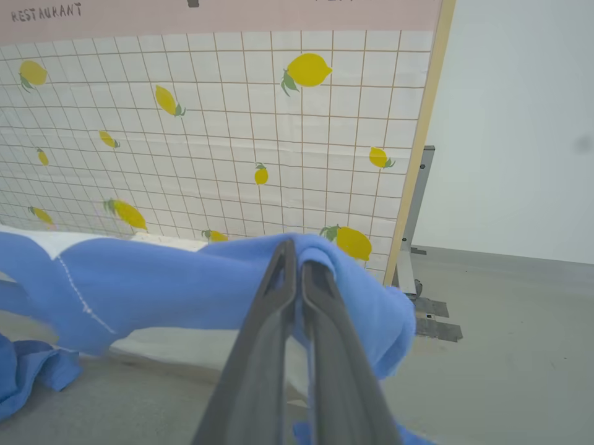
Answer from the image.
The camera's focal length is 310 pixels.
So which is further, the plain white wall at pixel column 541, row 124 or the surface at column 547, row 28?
The plain white wall at pixel column 541, row 124
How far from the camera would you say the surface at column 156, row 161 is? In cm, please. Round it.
64 centimetres
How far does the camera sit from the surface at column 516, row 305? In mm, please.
744 millimetres
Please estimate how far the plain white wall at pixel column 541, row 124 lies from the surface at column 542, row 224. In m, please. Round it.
0.25 metres
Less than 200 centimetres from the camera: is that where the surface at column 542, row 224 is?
Yep
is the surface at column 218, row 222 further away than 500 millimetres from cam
Yep
